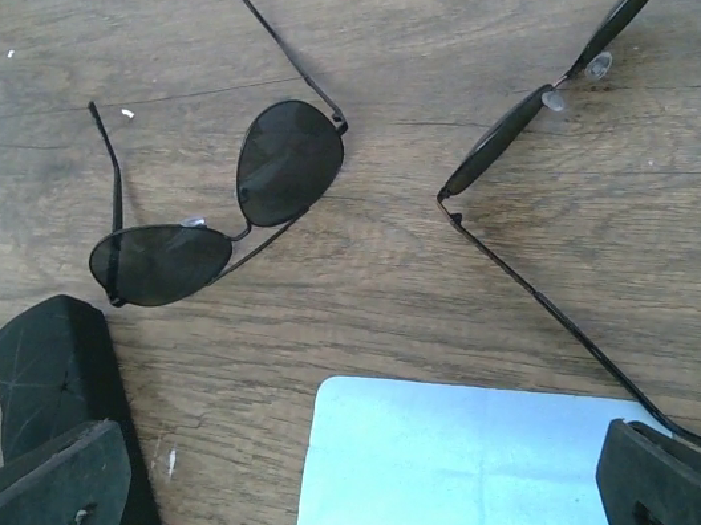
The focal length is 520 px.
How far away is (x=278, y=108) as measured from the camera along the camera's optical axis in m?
0.229

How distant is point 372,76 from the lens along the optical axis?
286mm

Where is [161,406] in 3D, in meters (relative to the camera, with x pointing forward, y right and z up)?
(0.255, -0.093, -0.071)

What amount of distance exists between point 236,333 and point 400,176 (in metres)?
0.111

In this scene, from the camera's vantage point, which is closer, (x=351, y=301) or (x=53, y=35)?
(x=351, y=301)

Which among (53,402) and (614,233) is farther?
(53,402)

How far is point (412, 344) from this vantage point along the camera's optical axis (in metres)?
0.221

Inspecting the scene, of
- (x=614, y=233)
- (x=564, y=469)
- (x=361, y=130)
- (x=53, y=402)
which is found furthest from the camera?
(x=361, y=130)

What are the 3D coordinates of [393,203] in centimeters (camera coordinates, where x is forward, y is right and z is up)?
(25.0, 2.1, 2.8)

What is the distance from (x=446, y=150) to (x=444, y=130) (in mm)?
12

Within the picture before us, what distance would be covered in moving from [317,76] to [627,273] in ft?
0.647

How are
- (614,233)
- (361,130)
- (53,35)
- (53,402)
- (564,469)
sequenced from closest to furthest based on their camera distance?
(564,469)
(614,233)
(53,402)
(361,130)
(53,35)

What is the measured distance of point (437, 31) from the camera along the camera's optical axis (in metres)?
0.281

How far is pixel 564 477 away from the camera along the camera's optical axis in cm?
18.2

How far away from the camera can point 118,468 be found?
0.297 ft

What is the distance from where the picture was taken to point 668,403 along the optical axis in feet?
0.587

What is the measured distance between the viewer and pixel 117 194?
0.314 m

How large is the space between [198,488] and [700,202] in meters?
0.243

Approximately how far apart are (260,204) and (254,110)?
0.287 feet

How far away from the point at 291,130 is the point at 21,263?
21.9cm

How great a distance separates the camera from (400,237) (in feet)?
0.794

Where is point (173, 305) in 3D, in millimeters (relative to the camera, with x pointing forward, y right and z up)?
(275, -94, -23)
